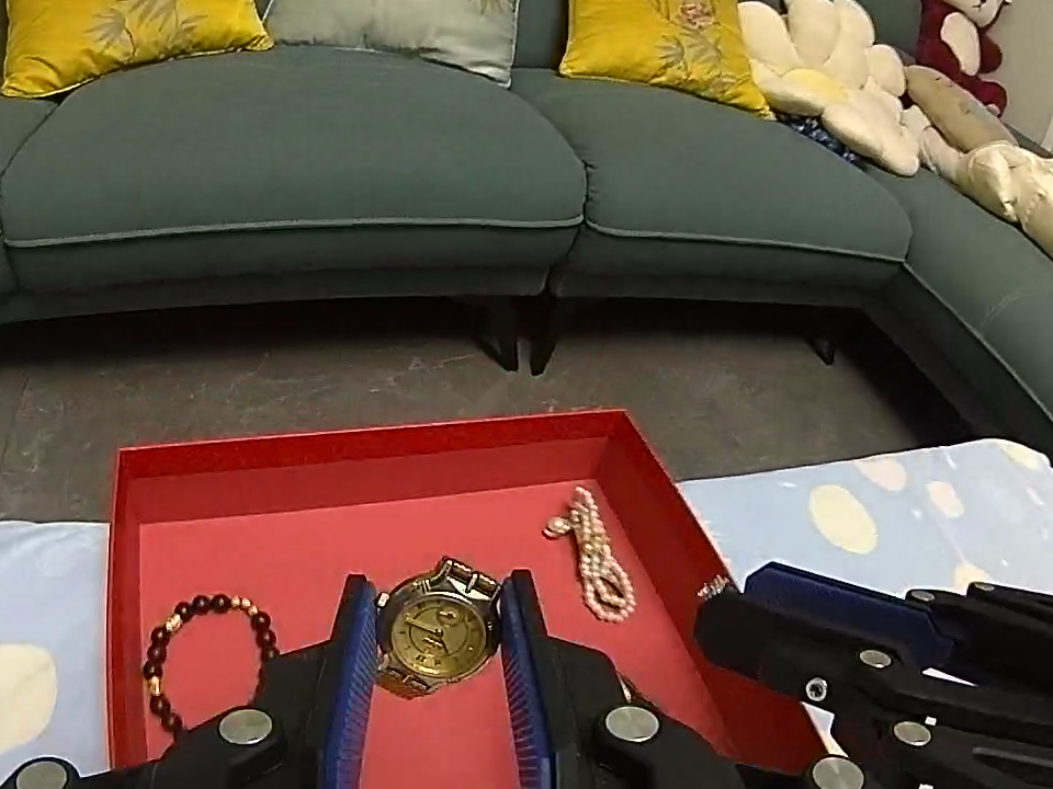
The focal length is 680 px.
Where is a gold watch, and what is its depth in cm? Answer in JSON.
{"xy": [437, 640], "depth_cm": 11.9}
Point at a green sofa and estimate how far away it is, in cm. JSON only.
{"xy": [287, 175], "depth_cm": 69.3}
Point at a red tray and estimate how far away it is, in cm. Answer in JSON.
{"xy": [374, 460], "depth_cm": 30.3}
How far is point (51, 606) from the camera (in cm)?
25.0
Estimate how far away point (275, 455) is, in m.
0.28
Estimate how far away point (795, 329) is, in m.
1.33
